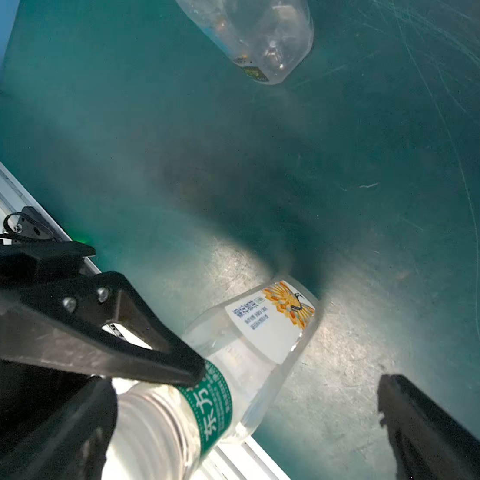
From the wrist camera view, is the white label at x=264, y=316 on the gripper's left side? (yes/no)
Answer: No.
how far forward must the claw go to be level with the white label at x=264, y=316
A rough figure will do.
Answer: Approximately 8 centimeters.
